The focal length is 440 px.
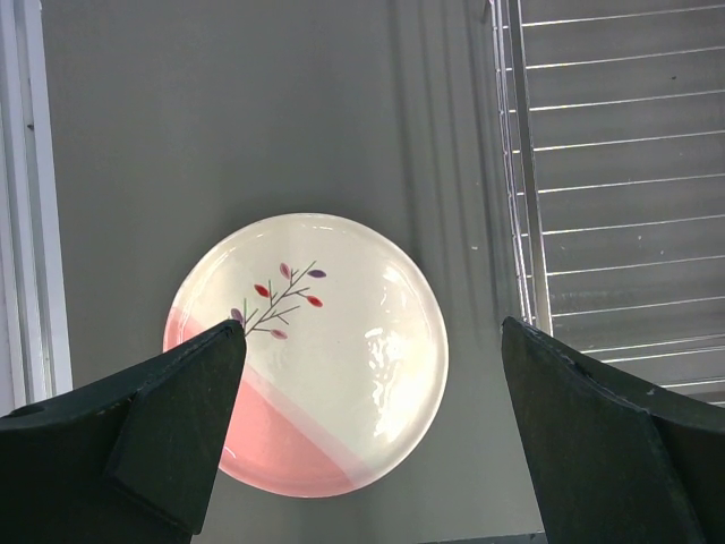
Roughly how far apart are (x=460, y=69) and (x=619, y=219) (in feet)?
0.55

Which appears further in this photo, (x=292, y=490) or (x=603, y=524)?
(x=292, y=490)

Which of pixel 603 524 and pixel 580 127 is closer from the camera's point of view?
pixel 603 524

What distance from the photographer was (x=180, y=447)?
3.98 inches

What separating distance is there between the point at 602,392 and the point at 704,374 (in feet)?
1.13

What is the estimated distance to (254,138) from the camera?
336 millimetres

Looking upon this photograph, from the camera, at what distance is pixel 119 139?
33.5 centimetres

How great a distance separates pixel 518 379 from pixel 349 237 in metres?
0.21

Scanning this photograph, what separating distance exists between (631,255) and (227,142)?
12.76 inches

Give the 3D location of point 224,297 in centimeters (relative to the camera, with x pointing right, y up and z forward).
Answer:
(-10.7, -1.8, 32.9)

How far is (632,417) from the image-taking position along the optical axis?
0.240ft

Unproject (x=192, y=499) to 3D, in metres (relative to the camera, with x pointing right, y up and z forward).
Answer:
(-0.043, -0.056, 0.108)

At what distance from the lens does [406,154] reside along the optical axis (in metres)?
0.34

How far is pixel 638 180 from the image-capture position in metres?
0.34

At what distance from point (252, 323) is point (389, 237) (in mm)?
122

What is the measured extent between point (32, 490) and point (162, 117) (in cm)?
33.2

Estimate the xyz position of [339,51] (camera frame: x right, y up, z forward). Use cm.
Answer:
(-2.2, 16.9, 33.6)

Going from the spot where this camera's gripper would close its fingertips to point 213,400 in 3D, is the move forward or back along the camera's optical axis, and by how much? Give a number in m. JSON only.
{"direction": "back", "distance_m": 0.028}

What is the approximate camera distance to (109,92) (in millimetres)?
334

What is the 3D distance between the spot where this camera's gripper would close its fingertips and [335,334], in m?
0.19

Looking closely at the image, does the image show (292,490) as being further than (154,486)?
Yes

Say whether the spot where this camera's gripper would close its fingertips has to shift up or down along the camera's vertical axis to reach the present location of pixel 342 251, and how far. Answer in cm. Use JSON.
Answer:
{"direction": "up", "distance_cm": 3.5}

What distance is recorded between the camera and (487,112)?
33.8cm

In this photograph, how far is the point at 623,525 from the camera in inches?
3.03

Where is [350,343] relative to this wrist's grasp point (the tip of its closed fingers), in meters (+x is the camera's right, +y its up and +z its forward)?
(-0.014, -0.034, 0.183)
